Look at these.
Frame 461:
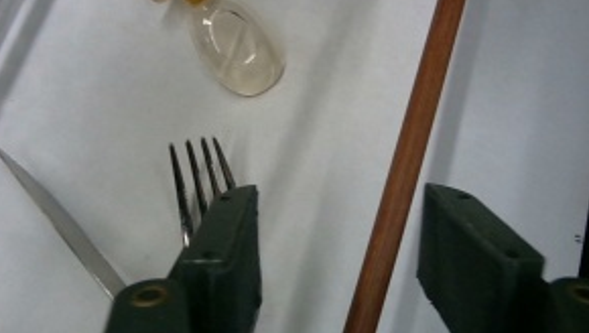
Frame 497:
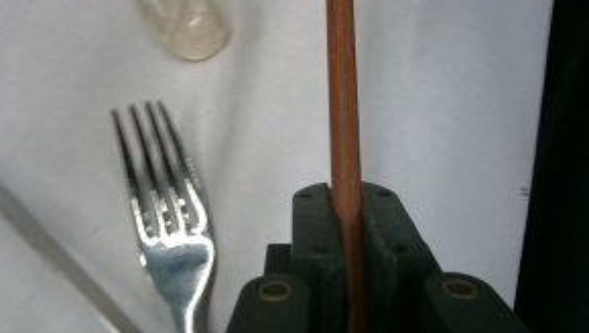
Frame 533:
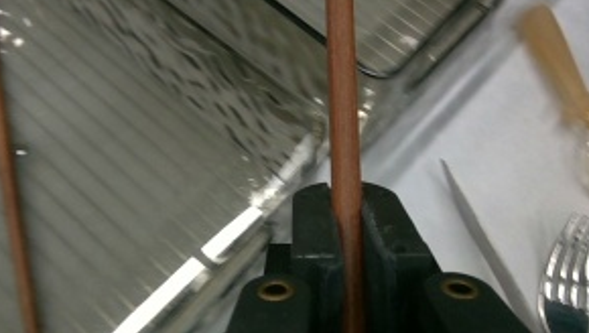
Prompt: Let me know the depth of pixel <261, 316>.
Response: 2.6 in.

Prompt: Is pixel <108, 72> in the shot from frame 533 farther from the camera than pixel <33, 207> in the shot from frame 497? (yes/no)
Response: Yes.

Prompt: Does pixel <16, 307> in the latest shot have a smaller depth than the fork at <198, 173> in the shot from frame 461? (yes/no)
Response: No.

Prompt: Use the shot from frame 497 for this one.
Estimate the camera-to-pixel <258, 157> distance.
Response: 6.1 in.

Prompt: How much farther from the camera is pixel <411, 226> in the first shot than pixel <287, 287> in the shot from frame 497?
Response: 3.2 in.

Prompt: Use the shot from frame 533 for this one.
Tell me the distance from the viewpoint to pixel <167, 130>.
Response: 9.0 in.

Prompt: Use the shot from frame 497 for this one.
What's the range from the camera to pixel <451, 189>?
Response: 6.1 in.

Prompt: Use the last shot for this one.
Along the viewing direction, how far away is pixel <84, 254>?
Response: 7.8 in.

